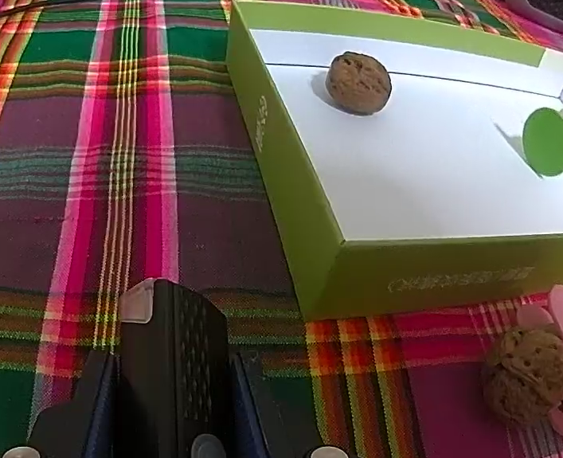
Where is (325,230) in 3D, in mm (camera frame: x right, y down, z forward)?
(11, 0, 123)

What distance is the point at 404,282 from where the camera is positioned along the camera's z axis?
135mm

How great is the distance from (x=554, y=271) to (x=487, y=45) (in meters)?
0.15

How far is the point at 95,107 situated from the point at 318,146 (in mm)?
94

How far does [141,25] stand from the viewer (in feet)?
0.80

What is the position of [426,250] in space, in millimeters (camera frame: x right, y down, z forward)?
(38, 5, 125)

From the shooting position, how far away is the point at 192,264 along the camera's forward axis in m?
0.15

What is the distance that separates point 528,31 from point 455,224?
32.4 cm

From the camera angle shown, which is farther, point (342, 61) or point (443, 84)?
point (443, 84)

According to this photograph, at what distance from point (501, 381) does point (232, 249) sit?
9.1 cm

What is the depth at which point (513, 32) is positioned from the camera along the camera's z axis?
37.7cm

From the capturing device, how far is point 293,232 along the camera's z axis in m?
0.15

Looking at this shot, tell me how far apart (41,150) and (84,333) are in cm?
8.3

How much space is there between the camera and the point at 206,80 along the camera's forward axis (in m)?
0.21

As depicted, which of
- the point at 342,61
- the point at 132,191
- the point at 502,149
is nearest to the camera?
the point at 132,191

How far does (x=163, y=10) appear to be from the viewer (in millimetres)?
262

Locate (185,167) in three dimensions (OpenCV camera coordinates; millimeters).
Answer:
(-35, -22, 174)

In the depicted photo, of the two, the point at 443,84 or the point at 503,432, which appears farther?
the point at 443,84

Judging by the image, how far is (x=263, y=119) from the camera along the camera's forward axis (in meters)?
0.17

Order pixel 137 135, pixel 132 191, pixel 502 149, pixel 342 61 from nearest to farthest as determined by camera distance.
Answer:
pixel 132 191 → pixel 137 135 → pixel 342 61 → pixel 502 149

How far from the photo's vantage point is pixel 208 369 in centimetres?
10.3

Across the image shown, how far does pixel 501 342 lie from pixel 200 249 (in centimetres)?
9.6

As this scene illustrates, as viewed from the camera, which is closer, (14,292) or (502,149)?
(14,292)
